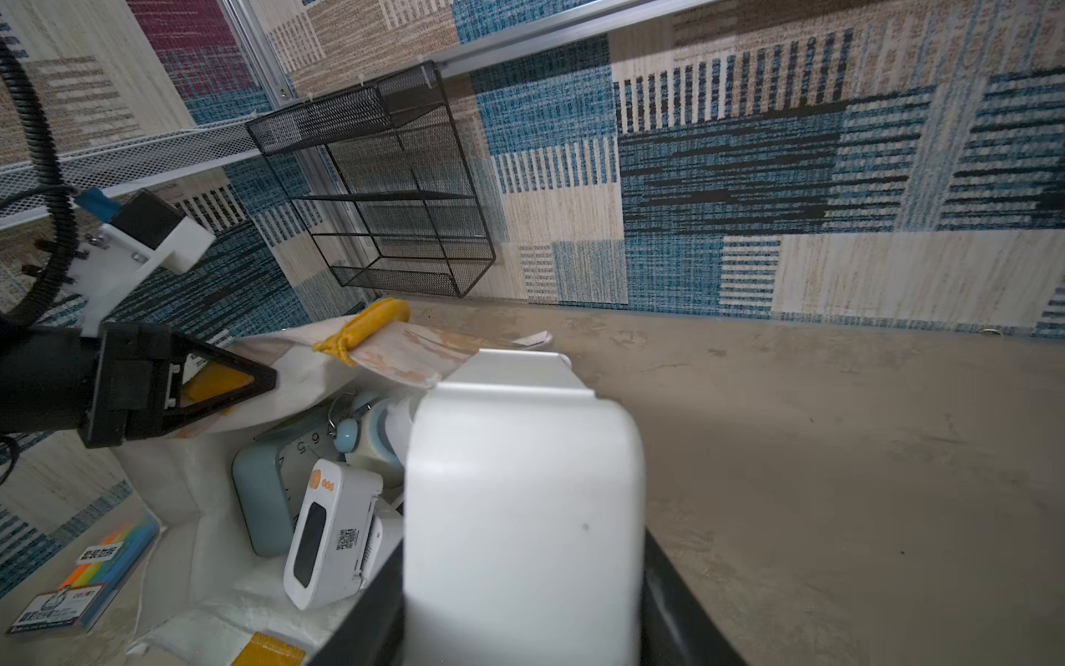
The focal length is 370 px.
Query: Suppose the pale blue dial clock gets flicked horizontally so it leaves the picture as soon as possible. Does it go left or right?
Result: left
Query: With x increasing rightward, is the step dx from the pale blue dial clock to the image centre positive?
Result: yes
